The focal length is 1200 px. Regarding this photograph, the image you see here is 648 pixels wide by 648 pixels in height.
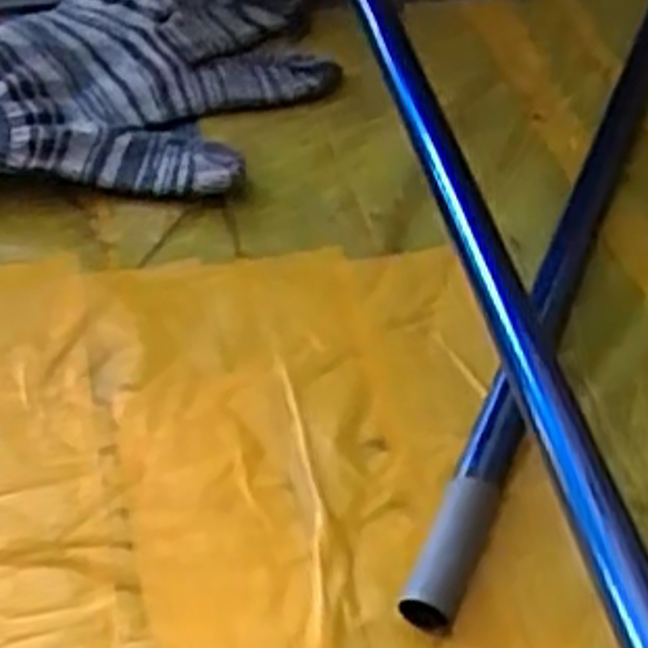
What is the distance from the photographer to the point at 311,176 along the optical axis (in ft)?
1.509

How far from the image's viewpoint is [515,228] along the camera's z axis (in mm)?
445

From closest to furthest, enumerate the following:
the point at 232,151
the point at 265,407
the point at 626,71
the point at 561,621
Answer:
1. the point at 561,621
2. the point at 265,407
3. the point at 232,151
4. the point at 626,71

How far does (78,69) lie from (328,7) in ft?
0.372

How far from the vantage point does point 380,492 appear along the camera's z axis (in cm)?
37.5

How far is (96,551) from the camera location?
35.8cm

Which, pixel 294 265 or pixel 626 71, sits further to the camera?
pixel 626 71

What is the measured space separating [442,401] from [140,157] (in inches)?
5.75

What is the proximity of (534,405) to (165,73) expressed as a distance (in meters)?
0.247

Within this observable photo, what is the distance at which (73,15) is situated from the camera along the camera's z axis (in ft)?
1.645

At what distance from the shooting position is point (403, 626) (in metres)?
0.346

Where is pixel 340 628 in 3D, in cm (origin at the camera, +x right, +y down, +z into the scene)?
(0.4, 8.4, 34.6)

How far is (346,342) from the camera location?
0.406m

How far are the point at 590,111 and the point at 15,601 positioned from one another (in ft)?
0.940

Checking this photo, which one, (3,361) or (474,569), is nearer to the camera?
(474,569)

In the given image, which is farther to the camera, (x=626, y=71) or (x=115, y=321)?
(x=626, y=71)

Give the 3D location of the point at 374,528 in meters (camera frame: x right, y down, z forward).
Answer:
(0.014, 0.060, 0.367)

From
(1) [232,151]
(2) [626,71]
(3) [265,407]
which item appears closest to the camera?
(3) [265,407]

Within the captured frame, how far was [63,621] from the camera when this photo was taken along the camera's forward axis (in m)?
0.345

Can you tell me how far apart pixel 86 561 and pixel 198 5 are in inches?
9.69

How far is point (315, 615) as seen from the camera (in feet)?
1.145

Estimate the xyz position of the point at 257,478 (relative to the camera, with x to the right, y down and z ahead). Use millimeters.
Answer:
(-21, 47, 374)

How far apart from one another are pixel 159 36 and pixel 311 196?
103mm
